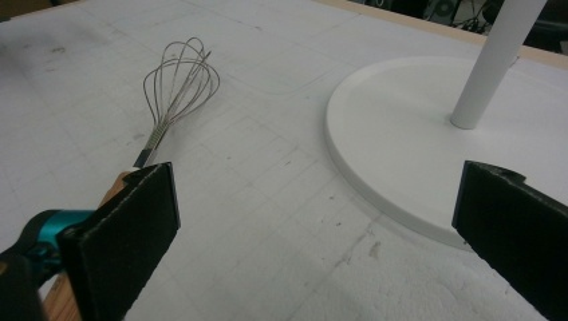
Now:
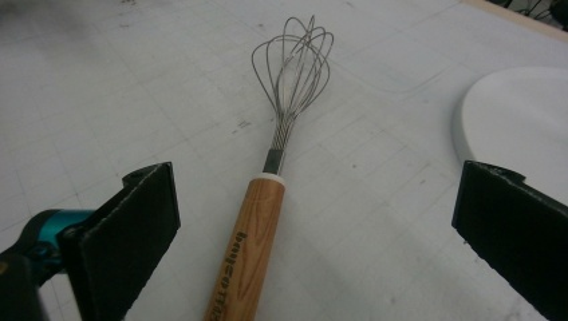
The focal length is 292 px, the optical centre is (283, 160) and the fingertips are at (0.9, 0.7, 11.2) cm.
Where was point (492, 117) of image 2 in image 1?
[357, 102]
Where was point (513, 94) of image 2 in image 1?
[382, 81]
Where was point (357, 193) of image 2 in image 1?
[226, 179]
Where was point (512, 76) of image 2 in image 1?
[385, 67]
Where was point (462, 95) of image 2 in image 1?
[335, 87]
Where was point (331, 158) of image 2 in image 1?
[209, 154]
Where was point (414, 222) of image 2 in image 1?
[273, 196]
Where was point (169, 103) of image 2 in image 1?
[75, 127]
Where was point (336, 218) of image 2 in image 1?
[203, 201]
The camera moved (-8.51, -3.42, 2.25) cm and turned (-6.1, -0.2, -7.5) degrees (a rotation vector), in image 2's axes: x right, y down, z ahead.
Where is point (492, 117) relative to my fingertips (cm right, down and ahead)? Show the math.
Match in image 1: (357, 102)
Lens distortion: small
With the camera's turn undone = (357, 102) rotated by (6.1, 0.2, 7.5) degrees = (369, 80)
Disparity in x = 369 - 492 = -123 px
Pixels from centre = 369 - 283 = 86 px
Depth = (focal length * move right - pixels from centre * move ahead) / disparity = (292 * (-8.51) - 86 * 2.25) / (-123) = (-2484.92 - 193.5) / (-123) = -2678.42 / (-123) = 21.8 cm
Right of the camera: about 15.8 cm
Down from the camera: about -3.2 cm
Offset = (right, down, depth) - fingertips = (15.8, -3.2, 21.8) - (0.9, 0.7, 11.2) = (14.9, -3.9, 10.6) cm
Between the fingers? no
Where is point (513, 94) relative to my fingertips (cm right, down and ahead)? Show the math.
Match in image 1: (382, 81)
Lens distortion: small
With the camera's turn undone = (382, 81) rotated by (6.1, 0.2, 7.5) degrees = (398, 61)
Disparity in x = 398 - 513 = -115 px
Pixels from centre = 398 - 283 = 115 px
Depth = (focal length * move right - pixels from centre * move ahead) / disparity = (292 * (-8.51) - 115 * 2.25) / (-115) = (-2484.92 - 258.75) / (-115) = -2743.67 / (-115) = 23.9 cm
Right of the camera: about 19.1 cm
Down from the camera: about -5.4 cm
Offset = (right, down, depth) - fingertips = (19.1, -5.4, 23.9) - (0.9, 0.7, 11.2) = (18.2, -6.1, 12.7) cm
Between the fingers? no
